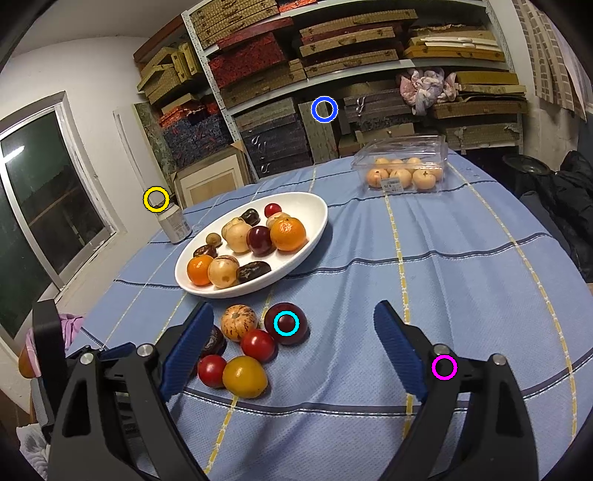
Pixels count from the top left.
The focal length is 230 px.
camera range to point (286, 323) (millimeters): 190
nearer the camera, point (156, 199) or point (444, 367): point (444, 367)
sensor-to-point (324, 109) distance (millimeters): 1149
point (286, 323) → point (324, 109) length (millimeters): 1293
